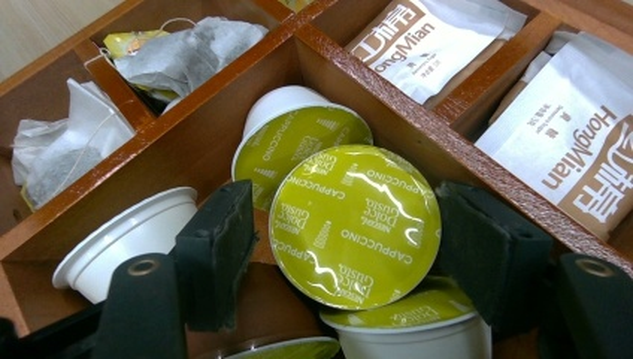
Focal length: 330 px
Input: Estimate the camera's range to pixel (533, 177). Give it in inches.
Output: 3.9 inches
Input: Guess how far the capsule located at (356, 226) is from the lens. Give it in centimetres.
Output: 9.8 centimetres
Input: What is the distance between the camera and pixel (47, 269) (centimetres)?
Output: 10.7 centimetres
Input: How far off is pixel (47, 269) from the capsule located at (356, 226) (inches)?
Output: 4.1 inches
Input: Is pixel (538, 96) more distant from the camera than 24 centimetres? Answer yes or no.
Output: No
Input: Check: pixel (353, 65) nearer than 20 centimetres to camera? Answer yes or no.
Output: Yes
